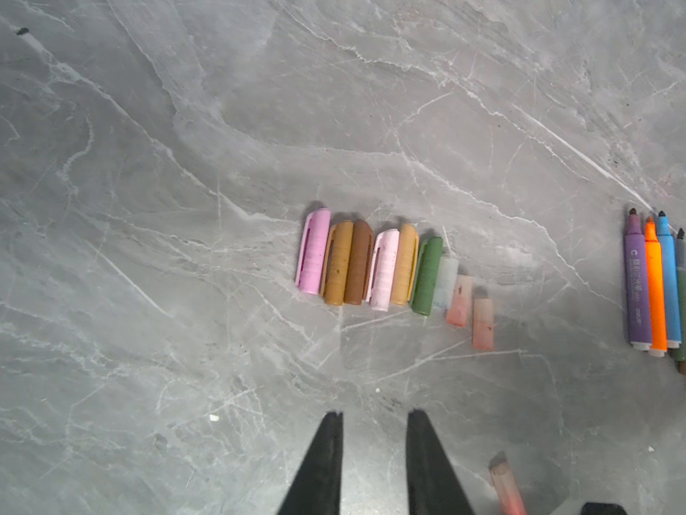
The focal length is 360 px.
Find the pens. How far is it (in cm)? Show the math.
Position in the image: (674, 303)
Endpoints: (663, 212), (677, 348)
Size in pixels = √((677 - 663)² + (348 - 212)²) = 137 px
True size ≈ 12.3 cm
Distance from the camera = focal length × true size / size in pixels = 360 × 12.3 / 137 = 32.3 cm
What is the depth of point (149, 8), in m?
0.264
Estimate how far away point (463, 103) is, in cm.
32.7
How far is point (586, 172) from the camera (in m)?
0.354
